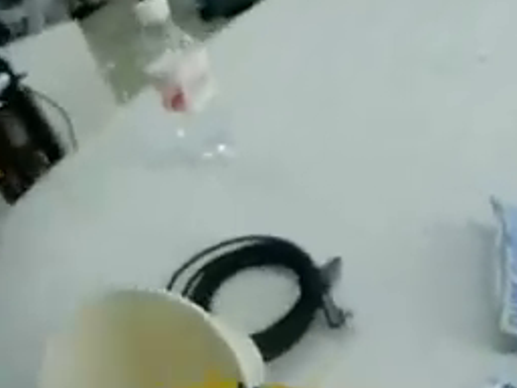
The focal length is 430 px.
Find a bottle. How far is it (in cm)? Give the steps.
Location: (176, 61)
Endpoints: (154, 88), (208, 66)
Apparent size = √((208 - 154)² + (88 - 66)²) = 58 px
Real size ≈ 5.7 cm
Depth = focal length × real size / apparent size = 430 × 5.7 / 58 = 42.3 cm
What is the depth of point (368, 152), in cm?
37.5
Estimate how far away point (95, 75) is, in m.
2.042
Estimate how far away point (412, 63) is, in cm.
47.0
